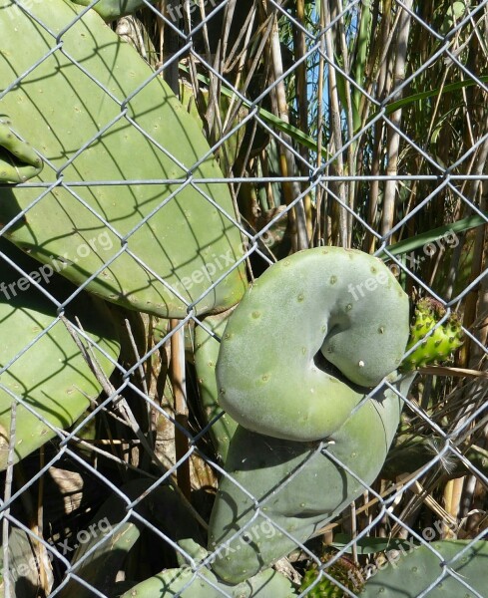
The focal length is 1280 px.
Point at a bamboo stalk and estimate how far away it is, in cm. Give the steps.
Location: (180, 404)
Edge pixels: (176, 320), (188, 497)
Size in pixels = sqrt((188 - 176)^2 + (497 - 320)^2) = 177 px
Physical size ≈ 12.5 cm
Distance from the camera = focal length * physical size / size in pixels = 1280 * 12.5 / 177 = 90.4 cm
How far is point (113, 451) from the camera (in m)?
0.982
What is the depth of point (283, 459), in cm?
71.1
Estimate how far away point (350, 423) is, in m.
0.711
